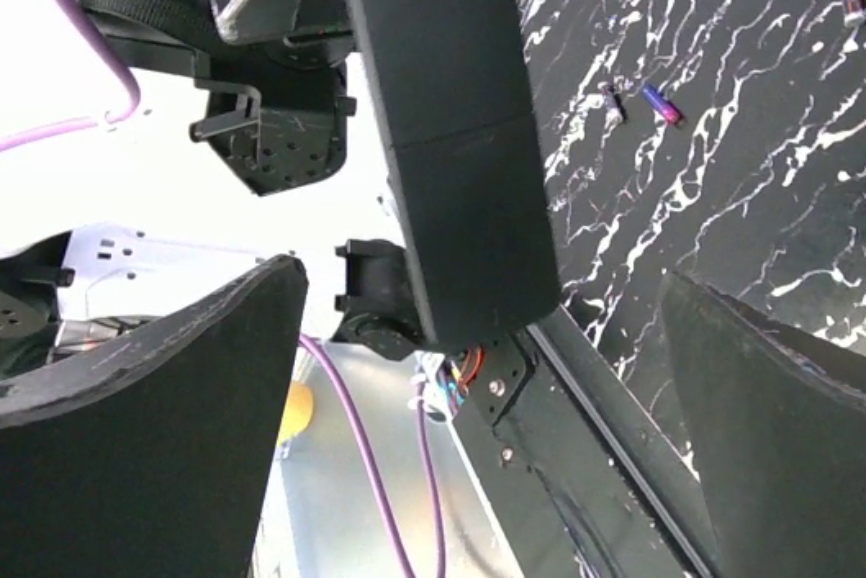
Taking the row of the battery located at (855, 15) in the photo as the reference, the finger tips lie below it.
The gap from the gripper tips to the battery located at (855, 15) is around 34.6 cm.
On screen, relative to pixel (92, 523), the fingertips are higher.
